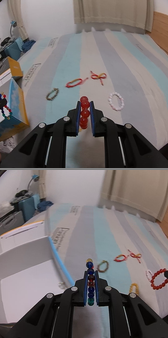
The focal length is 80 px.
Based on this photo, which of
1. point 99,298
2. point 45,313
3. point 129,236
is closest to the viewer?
point 45,313

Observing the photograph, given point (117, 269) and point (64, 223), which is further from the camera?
point (64, 223)

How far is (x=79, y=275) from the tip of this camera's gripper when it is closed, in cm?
18.2

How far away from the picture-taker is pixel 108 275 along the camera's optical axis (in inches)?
12.17

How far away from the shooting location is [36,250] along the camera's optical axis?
0.27 metres

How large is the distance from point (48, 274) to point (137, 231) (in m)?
0.89

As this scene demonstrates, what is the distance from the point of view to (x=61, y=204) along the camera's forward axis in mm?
977

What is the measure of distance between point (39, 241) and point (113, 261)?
1.096 feet

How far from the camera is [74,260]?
354mm

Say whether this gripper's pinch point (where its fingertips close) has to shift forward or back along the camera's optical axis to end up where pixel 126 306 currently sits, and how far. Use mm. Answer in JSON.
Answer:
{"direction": "back", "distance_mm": 73}

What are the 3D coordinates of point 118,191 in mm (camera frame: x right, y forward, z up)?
(432, 742, 854)

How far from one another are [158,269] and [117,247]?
32.8 centimetres

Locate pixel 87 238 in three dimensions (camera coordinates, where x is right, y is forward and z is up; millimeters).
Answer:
(19, 490, 95)

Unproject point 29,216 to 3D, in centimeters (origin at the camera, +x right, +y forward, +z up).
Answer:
(-70.8, 76.0, 47.7)

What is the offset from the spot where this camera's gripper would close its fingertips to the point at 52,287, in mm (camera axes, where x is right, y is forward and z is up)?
(-130, 125, -83)

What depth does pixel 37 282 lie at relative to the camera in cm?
25.7

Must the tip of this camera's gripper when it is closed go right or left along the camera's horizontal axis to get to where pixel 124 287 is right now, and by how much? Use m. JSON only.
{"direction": "right", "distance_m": 0.150}

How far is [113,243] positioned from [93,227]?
0.24 meters

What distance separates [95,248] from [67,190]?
1.06 m

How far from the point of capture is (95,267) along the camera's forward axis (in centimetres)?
33.4

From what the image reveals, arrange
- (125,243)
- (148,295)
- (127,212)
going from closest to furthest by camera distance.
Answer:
(148,295)
(125,243)
(127,212)

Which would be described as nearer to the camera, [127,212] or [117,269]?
[117,269]

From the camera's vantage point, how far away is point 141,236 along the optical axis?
2.076ft

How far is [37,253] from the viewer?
28.1 centimetres

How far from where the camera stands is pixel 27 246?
0.24 metres

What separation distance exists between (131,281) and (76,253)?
11.35 inches
